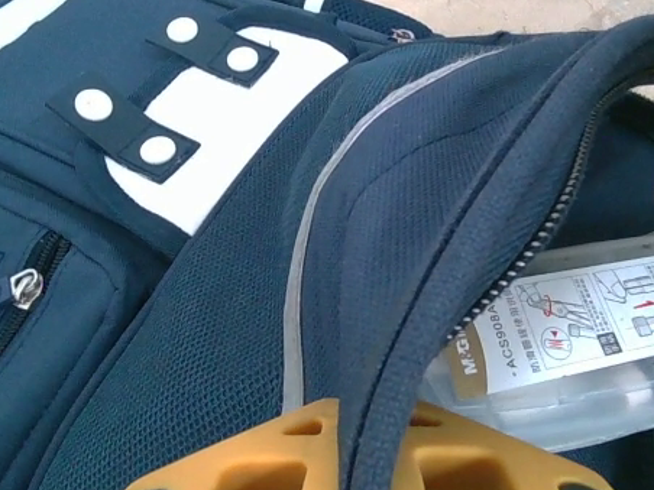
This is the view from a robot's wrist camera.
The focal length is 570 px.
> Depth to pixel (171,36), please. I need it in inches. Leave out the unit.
10.1
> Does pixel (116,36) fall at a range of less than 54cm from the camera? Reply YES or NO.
YES
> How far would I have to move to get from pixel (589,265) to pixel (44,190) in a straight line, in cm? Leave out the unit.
20.4
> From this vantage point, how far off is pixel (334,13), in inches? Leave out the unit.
10.4
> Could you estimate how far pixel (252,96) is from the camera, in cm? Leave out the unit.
23.8
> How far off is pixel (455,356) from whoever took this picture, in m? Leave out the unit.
0.119
